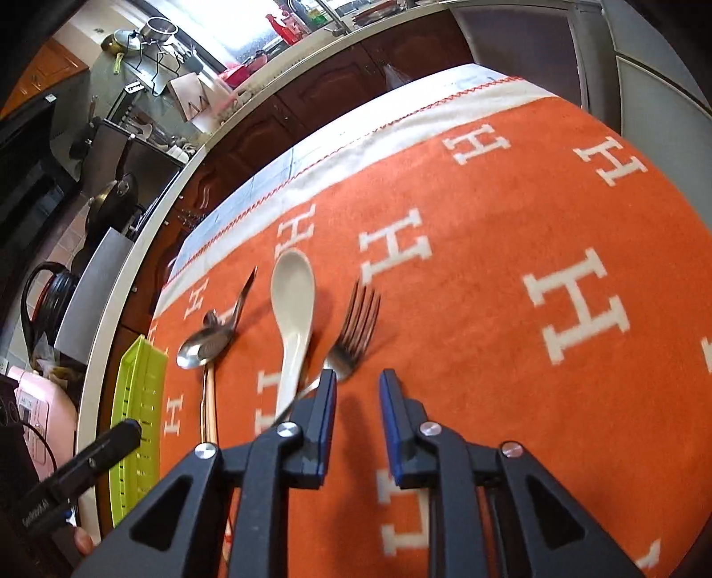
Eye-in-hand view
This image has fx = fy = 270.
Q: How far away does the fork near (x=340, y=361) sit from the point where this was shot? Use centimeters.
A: 14.7
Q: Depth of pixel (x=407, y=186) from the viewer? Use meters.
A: 0.187
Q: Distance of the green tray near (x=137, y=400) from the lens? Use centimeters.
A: 22.3
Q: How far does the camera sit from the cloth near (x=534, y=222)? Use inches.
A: 4.8
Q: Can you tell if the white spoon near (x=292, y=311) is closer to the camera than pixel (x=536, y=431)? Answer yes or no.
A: No
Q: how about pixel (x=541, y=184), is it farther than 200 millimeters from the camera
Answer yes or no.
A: No
